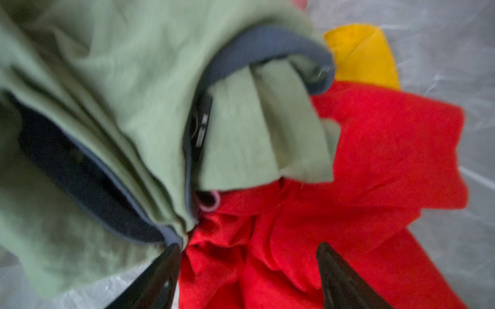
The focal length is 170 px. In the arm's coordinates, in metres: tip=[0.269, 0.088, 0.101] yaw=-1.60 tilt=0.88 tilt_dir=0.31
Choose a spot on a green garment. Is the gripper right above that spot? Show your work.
Green garment: at (104, 63)
Spot straight below the gripper: (276, 239)
Offset right in the image ≈ -0.056 m
Offset up in the image ≈ 0.089 m
Image right, in the arm's axes = (cos(yaw), sin(yaw)) = (cos(-1.60), sin(-1.60)) = (-0.029, -1.000)
Image up, in the arm's axes = (-sin(yaw), cos(yaw)) = (1.000, -0.029)
Move = offset right · image right + offset up · image up = -0.056 · (-0.029, -1.000) + 0.089 · (1.000, -0.029) = (0.091, 0.053) m
Goal = tip + move = (0.269, 0.088) + (0.091, 0.053) = (0.360, 0.141) m
Distance to move = √(0.091² + 0.053²) = 0.105 m
Lined up (within 0.02 m)? 0.105 ≥ 0.02, so no
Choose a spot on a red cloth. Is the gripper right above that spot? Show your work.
Red cloth: at (250, 265)
Spot straight below the gripper: (276, 239)
Offset right in the image ≈ -0.026 m
Offset up in the image ≈ -0.022 m
Image right, in the arm's axes = (cos(yaw), sin(yaw)) = (cos(-1.60), sin(-1.60)) = (-0.029, -1.000)
Image up, in the arm's axes = (-sin(yaw), cos(yaw)) = (1.000, -0.029)
Move = offset right · image right + offset up · image up = -0.026 · (-0.029, -1.000) + (-0.022) · (1.000, -0.029) = (-0.021, 0.027) m
Goal = tip + move = (0.269, 0.088) + (-0.021, 0.027) = (0.248, 0.115) m
Distance to move = √((-0.021)² + 0.027²) = 0.034 m
Lined up (within 0.02 m)? 0.034 ≥ 0.02, so no
